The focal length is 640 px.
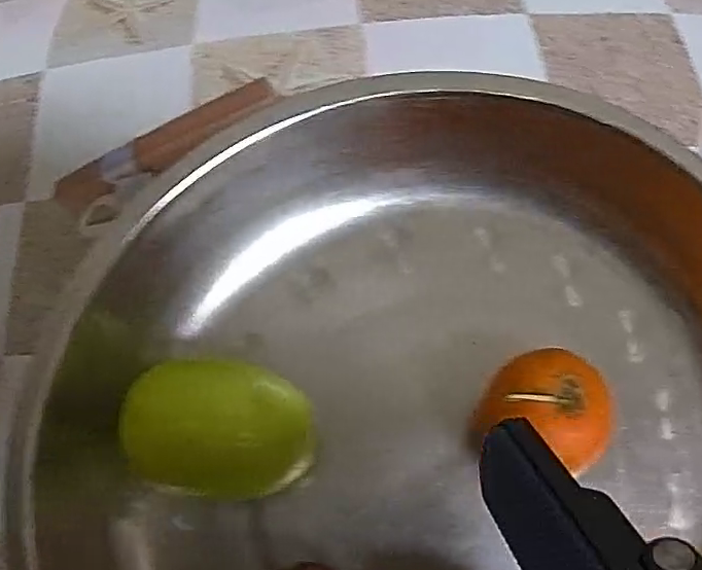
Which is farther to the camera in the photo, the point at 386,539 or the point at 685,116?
the point at 685,116

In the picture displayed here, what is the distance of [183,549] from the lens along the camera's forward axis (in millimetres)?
172

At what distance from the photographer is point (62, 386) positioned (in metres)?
0.16

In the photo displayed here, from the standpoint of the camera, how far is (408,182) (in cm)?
20.6

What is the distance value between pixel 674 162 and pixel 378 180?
0.10 m

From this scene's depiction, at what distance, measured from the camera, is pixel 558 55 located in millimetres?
224

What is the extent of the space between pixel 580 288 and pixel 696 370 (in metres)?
0.05

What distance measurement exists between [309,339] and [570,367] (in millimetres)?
81

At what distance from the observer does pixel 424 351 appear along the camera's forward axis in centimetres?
19.3

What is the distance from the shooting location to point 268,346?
0.20m

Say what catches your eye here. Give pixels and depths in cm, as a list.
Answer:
- green fruit (216,440): 15.2 cm
- big metal bowl (689,246): 18.2 cm

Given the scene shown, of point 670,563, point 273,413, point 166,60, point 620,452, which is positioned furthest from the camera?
point 166,60

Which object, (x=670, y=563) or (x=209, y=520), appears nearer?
(x=670, y=563)

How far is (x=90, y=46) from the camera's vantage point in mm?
241

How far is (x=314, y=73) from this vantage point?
22.5 centimetres

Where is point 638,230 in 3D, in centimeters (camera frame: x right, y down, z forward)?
(9.5, -1.6, 19.2)

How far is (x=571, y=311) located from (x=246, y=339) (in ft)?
0.34

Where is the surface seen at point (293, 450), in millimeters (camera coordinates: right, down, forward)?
(-14, 42, 158)
